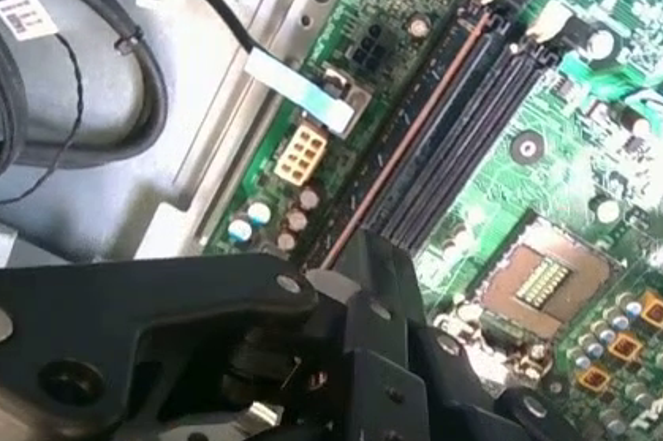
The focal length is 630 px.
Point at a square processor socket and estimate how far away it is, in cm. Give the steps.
Location: (549, 274)
Endpoints: (517, 324), (574, 240)
Size in pixels = √((574 - 517)² + (324 - 240)²) = 102 px
True size ≈ 4.0 cm
Distance = focal length × true size / size in pixels = 630 × 4.0 / 102 = 24.7 cm
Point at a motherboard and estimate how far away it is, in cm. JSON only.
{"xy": [602, 135], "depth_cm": 21.6}
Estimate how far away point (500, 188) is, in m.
0.23
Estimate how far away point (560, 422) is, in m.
0.12
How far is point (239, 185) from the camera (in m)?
0.22
